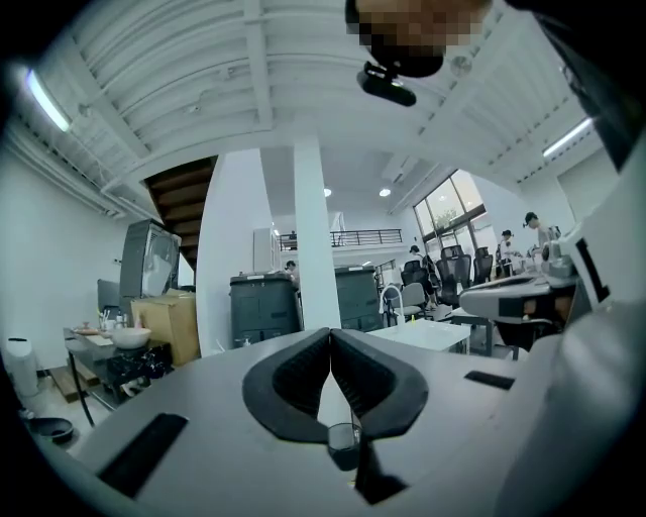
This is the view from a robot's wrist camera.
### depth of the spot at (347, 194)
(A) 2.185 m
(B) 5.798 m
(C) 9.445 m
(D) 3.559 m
B

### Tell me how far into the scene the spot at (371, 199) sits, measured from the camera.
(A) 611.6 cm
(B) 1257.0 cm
A

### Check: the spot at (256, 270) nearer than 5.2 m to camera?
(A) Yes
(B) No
A

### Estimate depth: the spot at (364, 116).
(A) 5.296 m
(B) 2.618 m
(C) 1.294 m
C

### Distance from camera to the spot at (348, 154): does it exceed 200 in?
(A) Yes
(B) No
B

